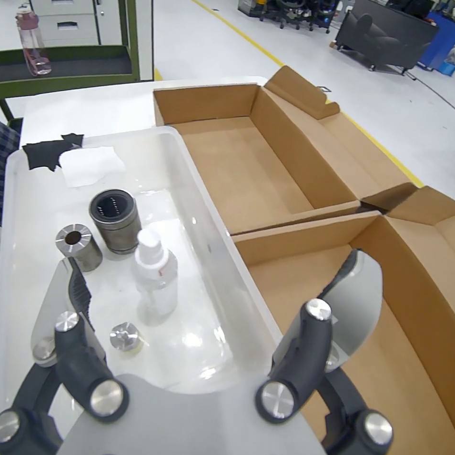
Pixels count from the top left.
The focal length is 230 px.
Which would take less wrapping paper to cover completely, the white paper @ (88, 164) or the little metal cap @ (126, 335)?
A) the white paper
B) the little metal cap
B
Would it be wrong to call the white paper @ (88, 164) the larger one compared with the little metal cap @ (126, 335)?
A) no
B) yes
A
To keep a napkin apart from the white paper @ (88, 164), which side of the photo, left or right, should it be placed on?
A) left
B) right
B
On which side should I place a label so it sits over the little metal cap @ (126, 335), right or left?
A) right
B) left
B
